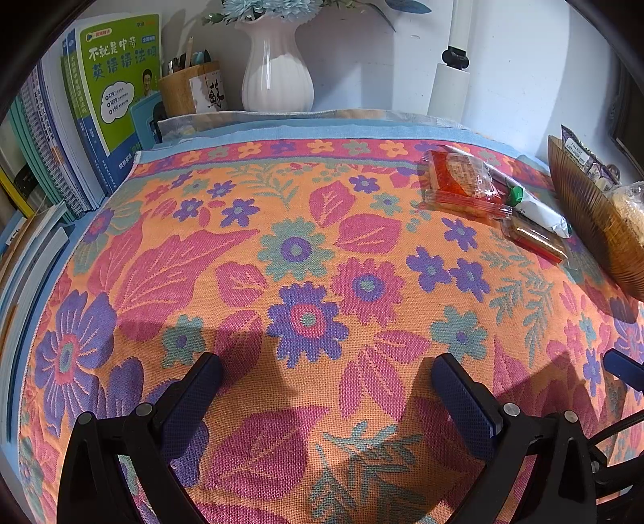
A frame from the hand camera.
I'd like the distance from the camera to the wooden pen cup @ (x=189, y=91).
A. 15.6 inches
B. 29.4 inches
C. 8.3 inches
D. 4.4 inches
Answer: C
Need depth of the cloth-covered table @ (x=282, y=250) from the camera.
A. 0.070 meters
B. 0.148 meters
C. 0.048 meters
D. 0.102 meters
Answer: B
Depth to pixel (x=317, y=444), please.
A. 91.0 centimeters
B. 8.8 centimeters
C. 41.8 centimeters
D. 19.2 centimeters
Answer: B
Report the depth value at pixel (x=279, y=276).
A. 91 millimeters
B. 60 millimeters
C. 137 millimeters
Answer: C
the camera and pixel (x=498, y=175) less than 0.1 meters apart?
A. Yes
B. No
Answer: B
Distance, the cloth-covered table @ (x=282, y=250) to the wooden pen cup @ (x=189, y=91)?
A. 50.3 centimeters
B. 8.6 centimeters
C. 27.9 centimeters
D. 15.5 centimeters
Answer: C
